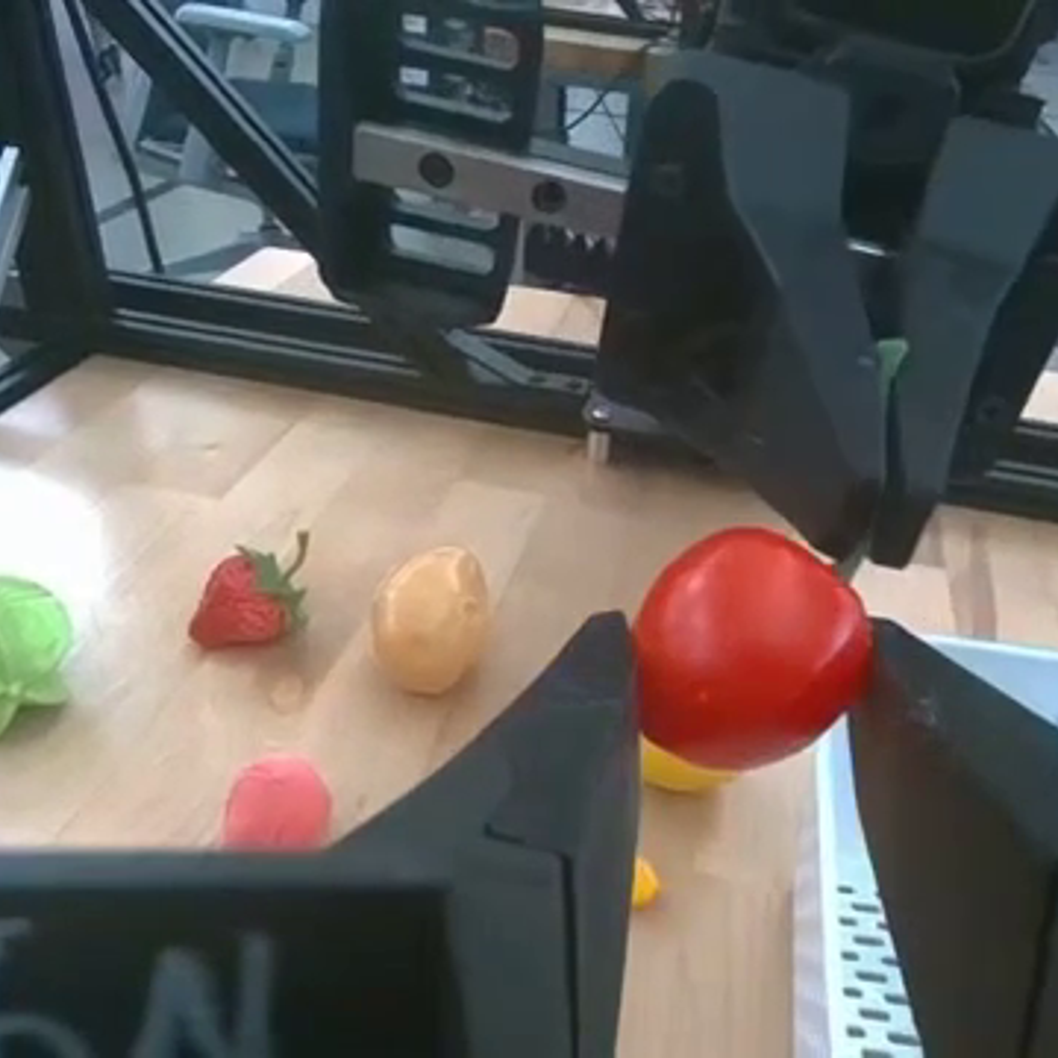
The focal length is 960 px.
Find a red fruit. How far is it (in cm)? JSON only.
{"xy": [750, 645], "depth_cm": 9.2}
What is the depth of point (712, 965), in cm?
27.1
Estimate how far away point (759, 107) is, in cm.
14.5
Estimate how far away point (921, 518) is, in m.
0.108
